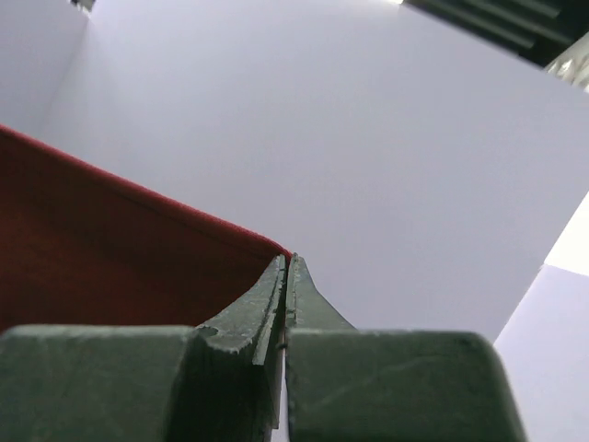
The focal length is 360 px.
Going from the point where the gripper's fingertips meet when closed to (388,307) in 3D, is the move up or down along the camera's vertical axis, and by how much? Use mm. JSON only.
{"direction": "down", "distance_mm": 168}

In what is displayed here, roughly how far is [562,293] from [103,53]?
1151 mm

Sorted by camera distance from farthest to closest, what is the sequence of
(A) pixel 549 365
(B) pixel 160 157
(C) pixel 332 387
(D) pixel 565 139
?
(B) pixel 160 157, (D) pixel 565 139, (A) pixel 549 365, (C) pixel 332 387

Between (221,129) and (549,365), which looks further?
(221,129)

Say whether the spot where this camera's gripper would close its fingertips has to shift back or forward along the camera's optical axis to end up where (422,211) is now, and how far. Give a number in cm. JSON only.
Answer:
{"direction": "forward", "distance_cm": 59.6}

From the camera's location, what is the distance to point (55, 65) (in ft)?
2.991

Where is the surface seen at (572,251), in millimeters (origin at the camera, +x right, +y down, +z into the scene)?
(518, 63, 684)

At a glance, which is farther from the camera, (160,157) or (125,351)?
(160,157)

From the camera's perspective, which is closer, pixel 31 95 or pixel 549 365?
pixel 549 365

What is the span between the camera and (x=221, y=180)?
828 mm

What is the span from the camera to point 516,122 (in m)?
0.704

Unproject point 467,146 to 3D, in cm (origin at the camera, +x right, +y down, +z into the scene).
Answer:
(33.2, -14.5, 72.4)

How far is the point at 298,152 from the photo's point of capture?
2.582 feet

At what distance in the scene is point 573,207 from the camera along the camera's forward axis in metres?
0.699

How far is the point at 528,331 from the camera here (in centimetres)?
68.6

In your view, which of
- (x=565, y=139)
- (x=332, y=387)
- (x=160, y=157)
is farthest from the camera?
(x=160, y=157)

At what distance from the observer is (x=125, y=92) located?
88.0cm

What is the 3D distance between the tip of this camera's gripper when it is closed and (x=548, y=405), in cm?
65.9

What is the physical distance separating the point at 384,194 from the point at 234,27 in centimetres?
50.2

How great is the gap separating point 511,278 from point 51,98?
1178 millimetres

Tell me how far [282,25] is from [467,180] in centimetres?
51.4

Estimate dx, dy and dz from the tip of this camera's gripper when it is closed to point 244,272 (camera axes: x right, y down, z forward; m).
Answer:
(-0.019, 0.004, 0.005)

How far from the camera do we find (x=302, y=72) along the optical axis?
77.6cm

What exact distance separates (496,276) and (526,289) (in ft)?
0.204

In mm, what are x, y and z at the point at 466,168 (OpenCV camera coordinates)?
(331, -103, 727)

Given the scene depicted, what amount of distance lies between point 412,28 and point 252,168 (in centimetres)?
43.9

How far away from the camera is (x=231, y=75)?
0.812 meters
